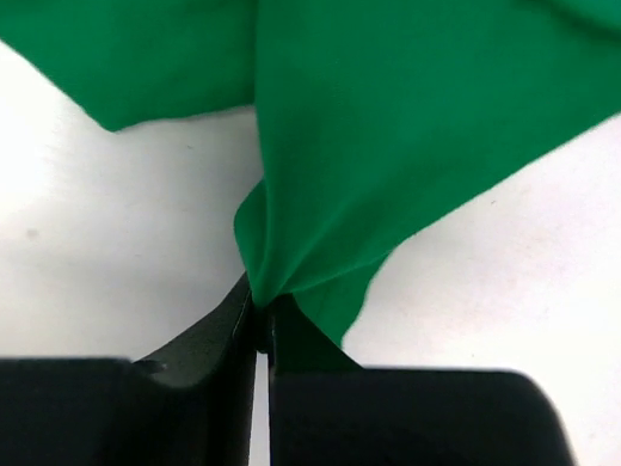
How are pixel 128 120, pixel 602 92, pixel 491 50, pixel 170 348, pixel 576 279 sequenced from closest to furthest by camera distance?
pixel 170 348
pixel 128 120
pixel 491 50
pixel 602 92
pixel 576 279

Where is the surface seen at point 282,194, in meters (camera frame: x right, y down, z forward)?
(-0.011, -0.015, 0.186)

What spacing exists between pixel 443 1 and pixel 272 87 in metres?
0.080

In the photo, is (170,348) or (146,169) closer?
(170,348)

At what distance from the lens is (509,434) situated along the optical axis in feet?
0.106

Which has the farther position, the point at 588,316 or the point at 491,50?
the point at 588,316

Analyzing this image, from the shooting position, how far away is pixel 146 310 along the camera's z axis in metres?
0.189

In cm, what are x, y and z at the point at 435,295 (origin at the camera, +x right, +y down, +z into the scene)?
(6.5, 3.3, 24.9)

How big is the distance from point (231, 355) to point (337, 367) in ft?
0.064

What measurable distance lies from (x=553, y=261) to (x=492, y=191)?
69mm

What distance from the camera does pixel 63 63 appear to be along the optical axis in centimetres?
14.5

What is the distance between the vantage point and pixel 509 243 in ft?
0.838

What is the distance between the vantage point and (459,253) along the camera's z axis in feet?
0.803

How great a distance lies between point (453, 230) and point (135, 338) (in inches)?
6.22

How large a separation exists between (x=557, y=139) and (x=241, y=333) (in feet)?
0.694

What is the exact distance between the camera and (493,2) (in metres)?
0.200

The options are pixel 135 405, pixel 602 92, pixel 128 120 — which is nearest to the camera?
pixel 135 405

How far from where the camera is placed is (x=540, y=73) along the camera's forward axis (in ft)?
0.719

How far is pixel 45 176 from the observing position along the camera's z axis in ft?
0.521

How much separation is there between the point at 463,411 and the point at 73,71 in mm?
157

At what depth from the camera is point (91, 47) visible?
5.75 inches

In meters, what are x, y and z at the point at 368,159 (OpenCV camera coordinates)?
(0.024, -0.031, 0.200)

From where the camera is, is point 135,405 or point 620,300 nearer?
point 135,405
